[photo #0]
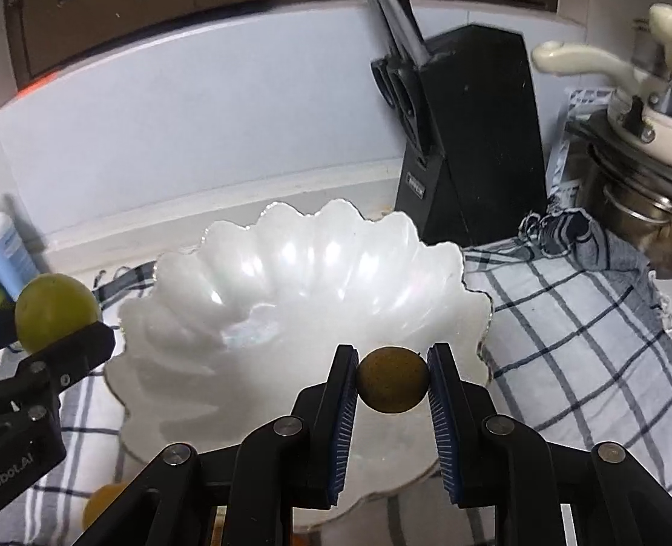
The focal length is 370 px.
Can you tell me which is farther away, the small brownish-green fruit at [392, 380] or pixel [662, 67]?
pixel [662, 67]
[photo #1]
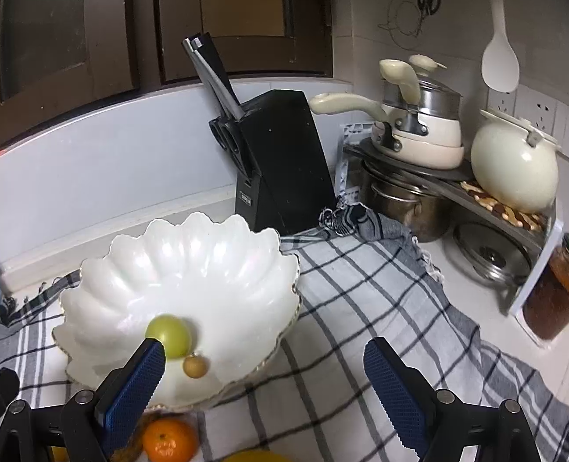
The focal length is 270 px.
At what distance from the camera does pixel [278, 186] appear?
0.392 metres
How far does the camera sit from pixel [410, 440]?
0.057 metres
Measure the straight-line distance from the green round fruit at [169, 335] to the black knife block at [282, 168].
0.265 metres
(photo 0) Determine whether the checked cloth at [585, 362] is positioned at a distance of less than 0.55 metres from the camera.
yes
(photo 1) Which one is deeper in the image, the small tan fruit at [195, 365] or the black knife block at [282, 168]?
the black knife block
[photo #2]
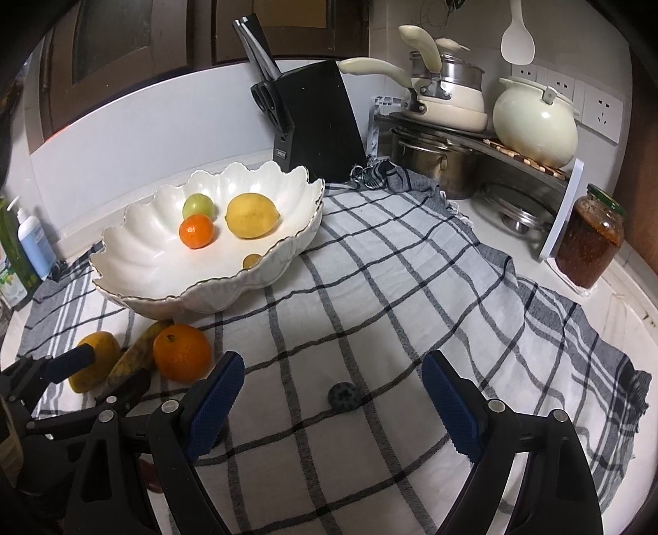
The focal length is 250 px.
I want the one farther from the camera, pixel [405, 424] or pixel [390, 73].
pixel [390, 73]
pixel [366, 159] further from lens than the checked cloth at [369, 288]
yes
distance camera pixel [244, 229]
0.270 metres
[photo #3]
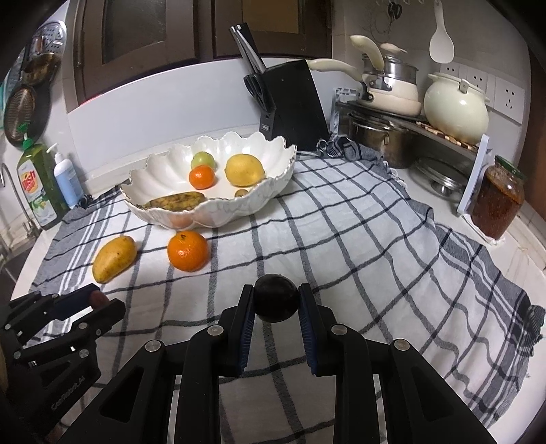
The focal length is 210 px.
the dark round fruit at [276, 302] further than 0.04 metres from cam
yes
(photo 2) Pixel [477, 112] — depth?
0.315 metres
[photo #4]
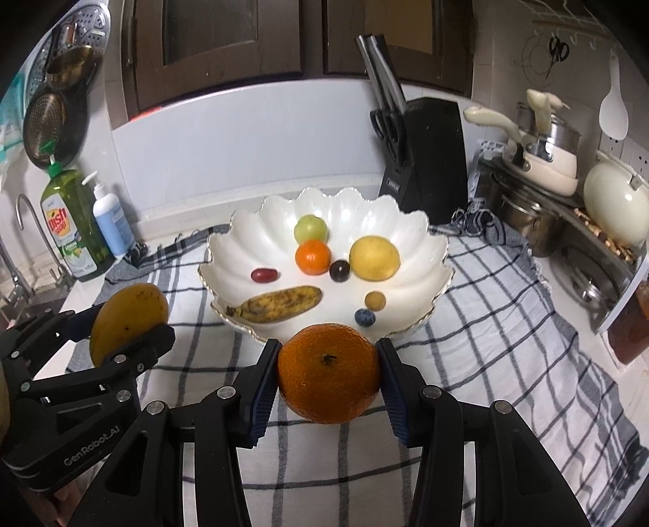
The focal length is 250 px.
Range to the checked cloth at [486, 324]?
0.264 metres
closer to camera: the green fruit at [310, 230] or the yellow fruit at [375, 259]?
the yellow fruit
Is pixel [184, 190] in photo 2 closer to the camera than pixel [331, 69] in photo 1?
yes
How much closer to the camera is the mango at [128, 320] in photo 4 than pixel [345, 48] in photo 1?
0.365 metres
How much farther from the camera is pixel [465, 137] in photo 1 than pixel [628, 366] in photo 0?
0.155 metres
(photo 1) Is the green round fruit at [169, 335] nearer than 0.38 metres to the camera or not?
yes
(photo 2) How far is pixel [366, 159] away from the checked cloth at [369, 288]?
0.297 metres
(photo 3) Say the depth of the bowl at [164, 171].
0.362 metres
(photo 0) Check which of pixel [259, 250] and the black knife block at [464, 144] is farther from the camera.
pixel [259, 250]
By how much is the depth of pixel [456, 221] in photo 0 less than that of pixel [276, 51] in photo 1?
0.103 metres
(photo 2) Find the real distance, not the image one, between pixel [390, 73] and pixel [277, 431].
0.461 metres
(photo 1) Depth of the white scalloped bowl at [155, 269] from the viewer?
0.350 metres
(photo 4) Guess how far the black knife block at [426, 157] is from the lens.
0.330 metres
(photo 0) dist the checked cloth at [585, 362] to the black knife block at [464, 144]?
0.223 metres
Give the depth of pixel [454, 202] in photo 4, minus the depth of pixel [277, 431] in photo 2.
0.251 metres
